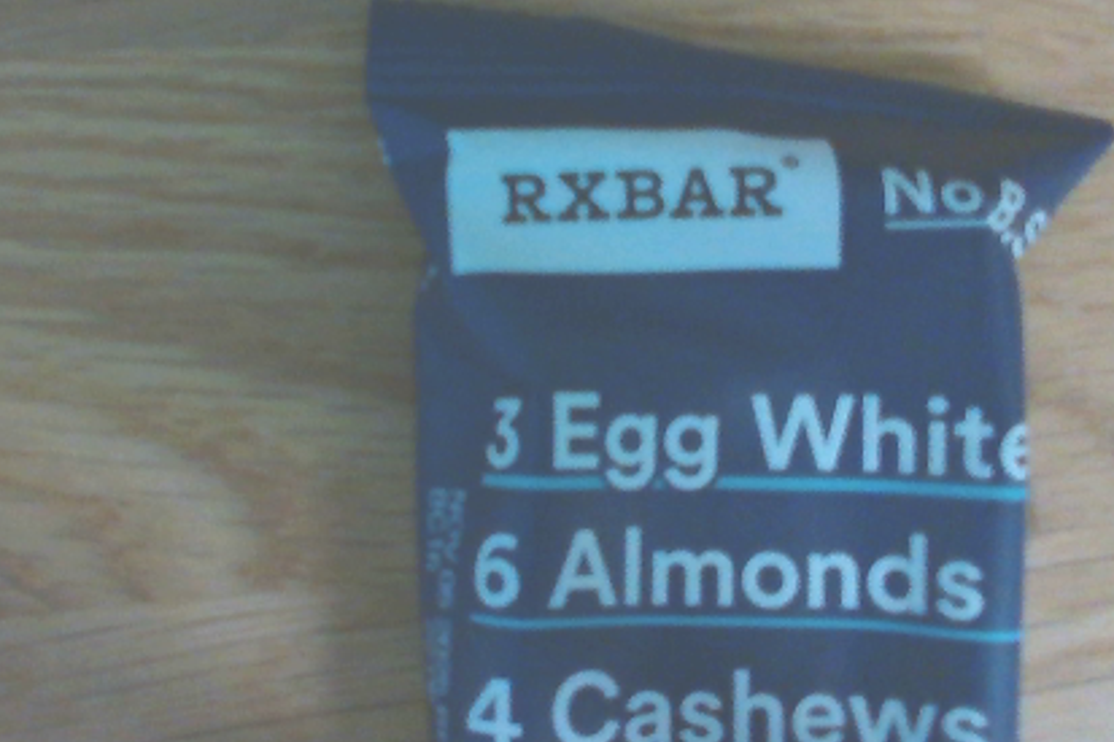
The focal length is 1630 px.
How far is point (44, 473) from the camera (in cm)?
14.9
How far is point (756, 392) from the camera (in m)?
0.138
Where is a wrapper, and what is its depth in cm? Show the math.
Position in the image: (724, 503)
Edge pixels: (420, 451), (1026, 513)
Apparent size = sqrt((1026 - 420)^2 + (513 - 451)^2) = 609 px
True size: about 5.1 cm
Distance = focal length * true size / apparent size = 1630 * 5.1 / 609 = 13.7 cm
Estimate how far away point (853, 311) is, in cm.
14.0
